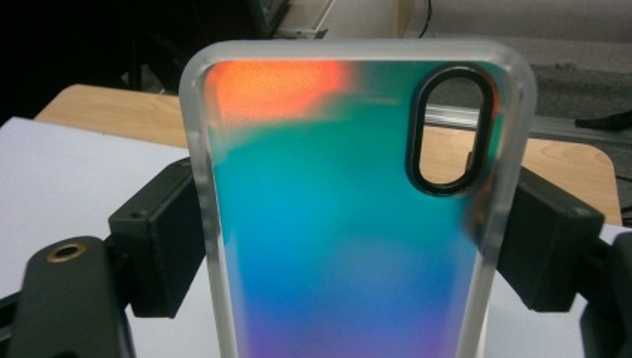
The spot at pixel (100, 97) or the spot at pixel (573, 254), farther from camera? Use a full sentence.
=> Between the spot at pixel (100, 97) and the spot at pixel (573, 254), the object deeper in the scene is the spot at pixel (100, 97).
What is the distance between the camera and the spot at pixel (592, 103)? No need to be exact. Use a full sentence.
=> The depth of the spot at pixel (592, 103) is 1.13 metres.
How far is it from the spot at pixel (571, 81) over to the spot at pixel (100, 97)? No need to be exact. Use a full sentence.
=> Measured point to point, the spot at pixel (571, 81) and the spot at pixel (100, 97) are 1.49 metres apart.
Could you estimate how far the spot at pixel (571, 81) is from the camera? No need to be exact. Use a full sentence.
=> The distance from the camera to the spot at pixel (571, 81) is 1.20 metres.
am i right that the spot at pixel (48, 169) is further from camera than the spot at pixel (492, 306)
True or false?
=> True
Could you work out the distance between the spot at pixel (592, 103) and the spot at pixel (492, 306)? No need to be exact. Reply in plain English.
=> Straight-line distance, the spot at pixel (592, 103) to the spot at pixel (492, 306): 1.26 metres.
Depth estimate for the spot at pixel (413, 15), please. No need to be exact. Use a full sentence.
=> The spot at pixel (413, 15) is at a depth of 1.58 metres.
